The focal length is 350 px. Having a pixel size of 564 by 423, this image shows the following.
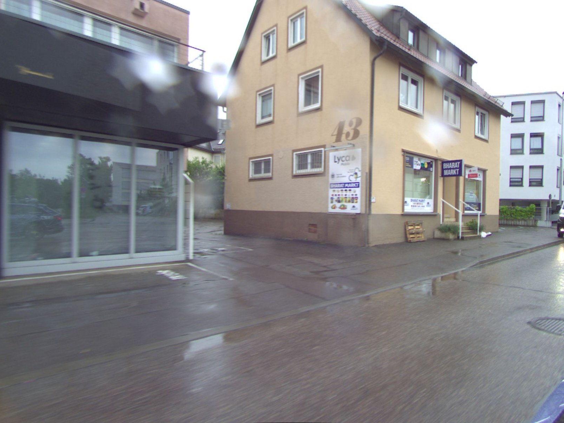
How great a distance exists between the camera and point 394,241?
13052mm

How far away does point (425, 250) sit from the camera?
11383mm

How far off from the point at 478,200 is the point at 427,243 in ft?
27.6

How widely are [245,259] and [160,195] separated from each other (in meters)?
2.67

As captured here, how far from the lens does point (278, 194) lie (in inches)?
618

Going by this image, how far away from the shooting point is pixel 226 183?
19215mm

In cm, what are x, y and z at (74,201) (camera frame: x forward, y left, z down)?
(755, 438, -20)

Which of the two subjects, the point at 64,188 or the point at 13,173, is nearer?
the point at 13,173

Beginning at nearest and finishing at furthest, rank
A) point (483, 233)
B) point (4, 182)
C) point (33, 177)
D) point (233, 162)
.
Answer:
point (4, 182), point (33, 177), point (483, 233), point (233, 162)

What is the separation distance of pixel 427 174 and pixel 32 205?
14.9m

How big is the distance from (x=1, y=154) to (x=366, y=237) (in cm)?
988

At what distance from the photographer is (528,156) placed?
30.3 metres

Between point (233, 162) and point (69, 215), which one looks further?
point (233, 162)

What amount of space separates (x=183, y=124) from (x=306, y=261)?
14.8 ft

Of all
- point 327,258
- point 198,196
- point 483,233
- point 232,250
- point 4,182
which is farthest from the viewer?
point 198,196

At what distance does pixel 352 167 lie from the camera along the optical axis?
40.8 feet

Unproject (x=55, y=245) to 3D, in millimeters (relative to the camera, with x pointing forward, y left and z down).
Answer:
(7464, 4720, 677)

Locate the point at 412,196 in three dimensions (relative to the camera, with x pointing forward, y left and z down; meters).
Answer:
(14.28, -5.41, -0.59)

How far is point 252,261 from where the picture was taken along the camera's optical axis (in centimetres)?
920

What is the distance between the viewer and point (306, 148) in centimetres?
1431

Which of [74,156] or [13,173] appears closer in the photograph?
[13,173]

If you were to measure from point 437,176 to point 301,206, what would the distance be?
621cm

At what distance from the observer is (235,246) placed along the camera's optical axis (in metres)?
11.9
